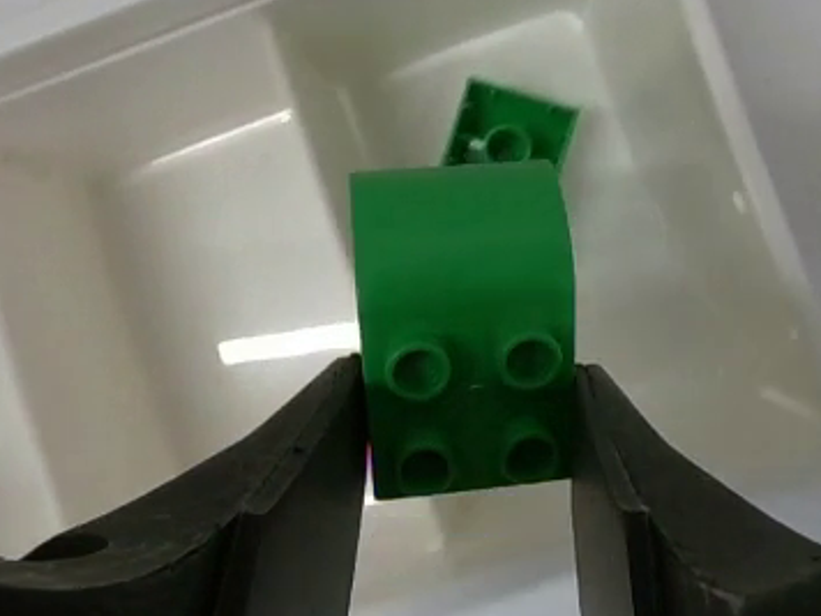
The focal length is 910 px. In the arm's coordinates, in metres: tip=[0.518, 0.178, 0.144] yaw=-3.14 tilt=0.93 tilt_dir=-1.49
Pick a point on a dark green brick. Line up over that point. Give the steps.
Dark green brick: pixel (462, 275)
Where the gripper would land: (469, 384)
Error right in the picture ≈ 0.002 m
Error up in the picture ≈ 0.017 m
Picture right, in the arm's axes = (cos(yaw), sin(yaw)) = (cos(-3.14), sin(-3.14)) = (-1.000, -0.002)
Picture up, in the arm's axes = (-sin(yaw), cos(yaw)) = (0.002, -1.000)
Move = error right × picture right + error up × picture up = 0.002 × (-1.000, -0.002) + 0.017 × (0.002, -1.000) = (-0.002, -0.017) m
New position = tip + move = (0.518, 0.178) + (-0.002, -0.017) = (0.516, 0.161) m
Distance to move = √((-0.002)² + (-0.017)²) = 0.017 m
Already lined up (within 0.02 m)? 0.017 < 0.02, so yes
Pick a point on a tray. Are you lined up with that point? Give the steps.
Tray: pixel (727, 137)
Where the gripper would land: (469, 384)
Error right in the picture ≈ 0.046 m
Error up in the picture ≈ 0.046 m
Picture right, in the arm's axes = (cos(yaw), sin(yaw)) = (cos(-3.14), sin(-3.14)) = (-1.000, -0.002)
Picture up, in the arm's axes = (-sin(yaw), cos(yaw)) = (0.002, -1.000)
Move = error right × picture right + error up × picture up = 0.046 × (-1.000, -0.002) + 0.046 × (0.002, -1.000) = (-0.046, -0.046) m
New position = tip + move = (0.518, 0.178) + (-0.046, -0.046) = (0.472, 0.132) m
Distance to move = √((-0.046)² + (-0.046)²) = 0.065 m
Lined up (within 0.02 m)? 0.065 ≥ 0.02, so no
